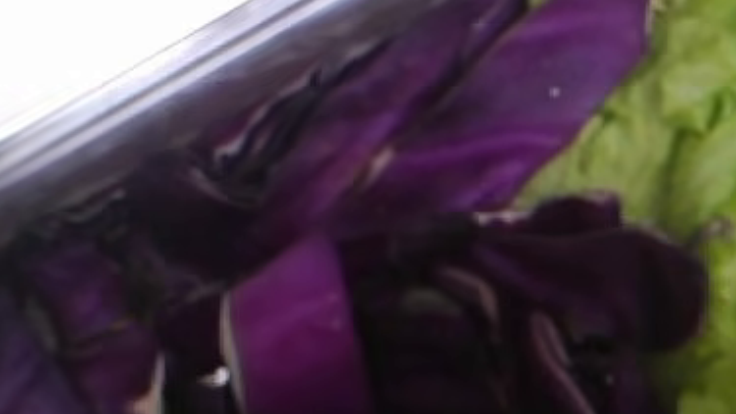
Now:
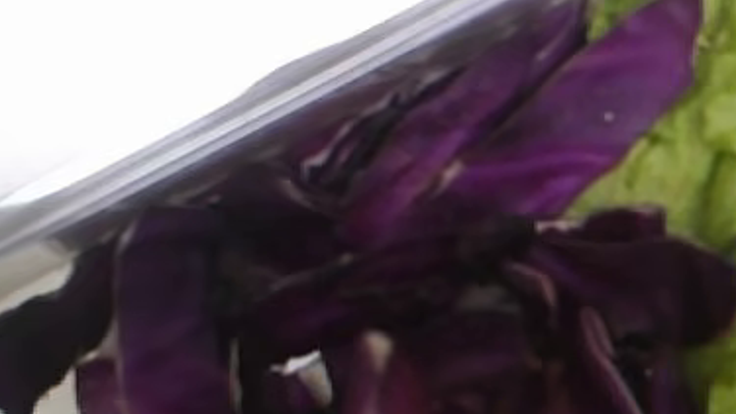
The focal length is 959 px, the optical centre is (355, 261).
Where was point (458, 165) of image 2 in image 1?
[388, 153]
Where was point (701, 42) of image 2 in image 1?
[656, 5]
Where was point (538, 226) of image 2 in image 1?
[481, 219]
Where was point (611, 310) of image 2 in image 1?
[564, 312]
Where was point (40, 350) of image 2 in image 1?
out of view
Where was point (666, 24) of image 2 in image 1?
out of view
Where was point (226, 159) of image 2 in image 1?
[122, 151]
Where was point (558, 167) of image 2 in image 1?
[500, 153]
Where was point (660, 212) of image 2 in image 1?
[614, 201]
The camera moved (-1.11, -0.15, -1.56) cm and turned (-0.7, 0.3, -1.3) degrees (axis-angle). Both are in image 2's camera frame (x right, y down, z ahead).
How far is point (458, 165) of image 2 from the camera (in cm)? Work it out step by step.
Match in image 1: (388, 153)
Lens distortion: small
Corrected for the turn = (388, 153) rotated by (0.7, -0.3, 1.3) degrees = (386, 142)
Disparity in x = 386 - 458 = -72 px
Pixels from centre = 386 - 355 = 31 px
Depth = (focal length * move right - pixels from centre * move ahead) / disparity = (959 * (-1.11) - 31 * (-1.56)) / (-72) = (-1064.49 - (-48.36)) / (-72) = -1016.13 / (-72) = 14.1 cm
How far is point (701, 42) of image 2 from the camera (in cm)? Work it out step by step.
Match in image 1: (656, 5)
Lens distortion: small
Corrected for the turn = (656, 5) rotated by (0.7, -0.3, 1.3) degrees = (657, 0)
Disparity in x = 657 - 701 = -44 px
Pixels from centre = 657 - 355 = 302 px
Depth = (focal length * move right - pixels from centre * move ahead) / disparity = (959 * (-1.11) - 302 * (-1.56)) / (-44) = (-1064.49 - (-471.12)) / (-44) = -593.37 / (-44) = 13.5 cm
